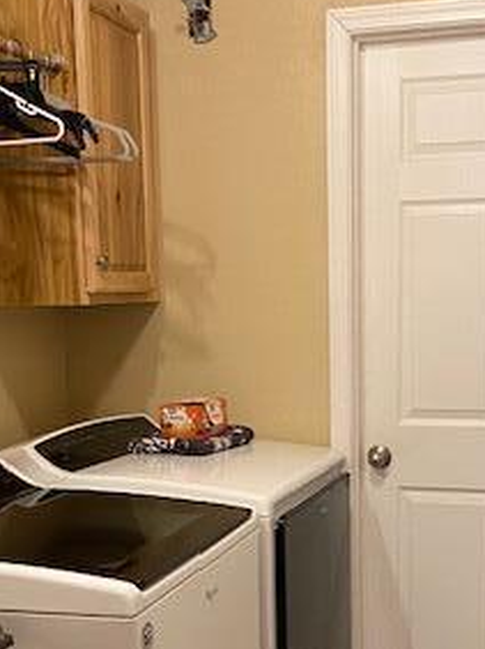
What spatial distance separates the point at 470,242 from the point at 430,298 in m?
0.18

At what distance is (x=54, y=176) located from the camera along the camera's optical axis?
262cm

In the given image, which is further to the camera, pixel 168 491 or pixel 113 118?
pixel 113 118

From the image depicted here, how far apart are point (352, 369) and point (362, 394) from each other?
10 centimetres

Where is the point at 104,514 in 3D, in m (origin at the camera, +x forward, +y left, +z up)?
(2.14, 0.27, -0.37)

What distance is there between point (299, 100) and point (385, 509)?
1.13 metres

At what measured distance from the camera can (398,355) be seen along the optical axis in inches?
119

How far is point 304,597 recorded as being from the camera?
2.49m

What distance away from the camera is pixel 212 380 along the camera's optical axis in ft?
10.2

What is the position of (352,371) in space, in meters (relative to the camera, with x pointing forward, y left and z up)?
(3.00, -0.30, -0.13)

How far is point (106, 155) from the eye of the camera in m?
2.71

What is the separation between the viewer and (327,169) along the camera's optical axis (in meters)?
2.99

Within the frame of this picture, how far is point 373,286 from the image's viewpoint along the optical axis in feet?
10.00

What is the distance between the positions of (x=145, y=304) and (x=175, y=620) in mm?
1477

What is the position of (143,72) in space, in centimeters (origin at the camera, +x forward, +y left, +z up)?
(304, 26, 65)

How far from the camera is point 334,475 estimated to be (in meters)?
2.81

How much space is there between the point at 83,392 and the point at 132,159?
773 millimetres

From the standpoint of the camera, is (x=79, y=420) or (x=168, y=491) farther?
(x=79, y=420)

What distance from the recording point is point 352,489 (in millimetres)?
3013

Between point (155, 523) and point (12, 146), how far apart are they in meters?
0.88
